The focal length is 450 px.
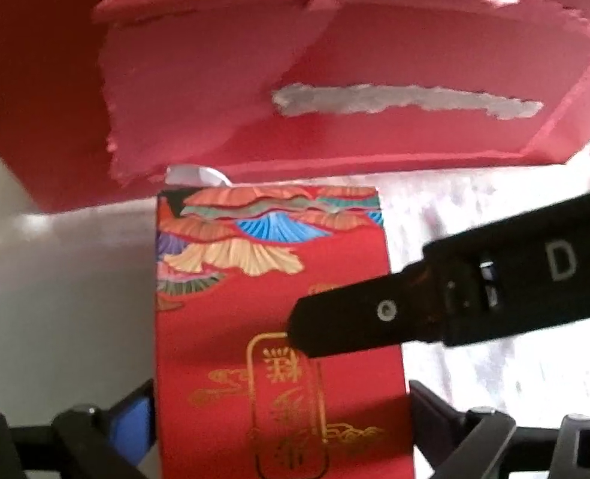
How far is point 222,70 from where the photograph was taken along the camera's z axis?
0.418ft

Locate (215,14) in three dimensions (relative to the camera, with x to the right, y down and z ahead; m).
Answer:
(-0.021, -0.059, 0.105)

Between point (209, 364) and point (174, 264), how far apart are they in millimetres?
30

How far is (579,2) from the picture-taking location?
0.109m

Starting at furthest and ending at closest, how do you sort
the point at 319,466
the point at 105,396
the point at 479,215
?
the point at 479,215 > the point at 105,396 > the point at 319,466

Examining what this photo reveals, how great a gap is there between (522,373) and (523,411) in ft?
0.060

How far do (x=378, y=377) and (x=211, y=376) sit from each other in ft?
0.152

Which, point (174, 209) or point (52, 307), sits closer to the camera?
point (174, 209)

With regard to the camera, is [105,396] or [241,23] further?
[105,396]

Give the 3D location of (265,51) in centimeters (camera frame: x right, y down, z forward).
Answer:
(-0.9, -5.6, 12.4)

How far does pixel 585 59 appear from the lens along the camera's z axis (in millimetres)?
139

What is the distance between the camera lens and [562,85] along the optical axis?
155 millimetres

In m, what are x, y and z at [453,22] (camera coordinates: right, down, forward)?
(0.048, -0.067, 0.119)

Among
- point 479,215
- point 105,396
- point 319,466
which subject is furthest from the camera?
point 479,215

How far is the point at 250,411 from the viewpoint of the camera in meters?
0.112

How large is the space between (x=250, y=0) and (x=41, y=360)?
165 mm

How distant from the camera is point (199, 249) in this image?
0.126 metres

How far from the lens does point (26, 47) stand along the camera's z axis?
0.324 feet

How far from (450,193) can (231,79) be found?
129 mm

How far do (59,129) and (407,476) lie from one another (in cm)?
15.6

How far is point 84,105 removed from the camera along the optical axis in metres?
0.128

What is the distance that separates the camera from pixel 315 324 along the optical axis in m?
0.106

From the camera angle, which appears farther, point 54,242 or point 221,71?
point 54,242
